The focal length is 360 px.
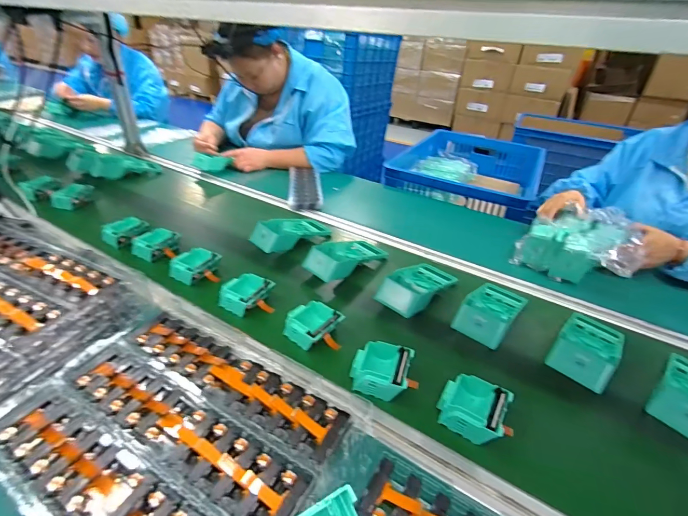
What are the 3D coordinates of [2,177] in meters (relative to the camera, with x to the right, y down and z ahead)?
(-0.797, -0.188, 0.836)

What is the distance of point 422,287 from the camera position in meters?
0.70

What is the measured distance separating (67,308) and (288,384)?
0.34m

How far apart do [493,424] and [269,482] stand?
0.28 metres

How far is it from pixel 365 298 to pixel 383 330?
0.275 ft

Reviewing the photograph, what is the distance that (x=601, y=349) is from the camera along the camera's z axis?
60.5cm

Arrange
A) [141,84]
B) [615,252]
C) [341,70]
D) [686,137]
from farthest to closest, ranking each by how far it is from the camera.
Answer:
[341,70]
[141,84]
[686,137]
[615,252]

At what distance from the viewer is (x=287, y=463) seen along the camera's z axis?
0.39 meters

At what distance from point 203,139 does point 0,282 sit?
0.82 meters

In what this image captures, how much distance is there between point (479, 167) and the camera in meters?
1.78

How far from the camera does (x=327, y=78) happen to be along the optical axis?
1.31 metres

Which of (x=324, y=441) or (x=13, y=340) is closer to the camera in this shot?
(x=324, y=441)

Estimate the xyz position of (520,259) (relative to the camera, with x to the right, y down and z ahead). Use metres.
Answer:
(0.413, 0.004, 0.839)

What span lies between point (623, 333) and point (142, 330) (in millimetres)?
822

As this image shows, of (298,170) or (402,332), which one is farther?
(298,170)

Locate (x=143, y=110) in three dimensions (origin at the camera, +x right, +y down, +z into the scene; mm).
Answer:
(-1010, -743, 1806)

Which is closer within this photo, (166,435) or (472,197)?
(166,435)

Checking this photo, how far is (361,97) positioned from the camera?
217.9cm

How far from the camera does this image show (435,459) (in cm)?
44.0

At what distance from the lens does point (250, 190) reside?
1152mm

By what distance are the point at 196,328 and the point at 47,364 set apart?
18.3cm

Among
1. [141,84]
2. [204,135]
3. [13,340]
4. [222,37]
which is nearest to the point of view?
[13,340]

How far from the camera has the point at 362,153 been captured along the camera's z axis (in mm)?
2477
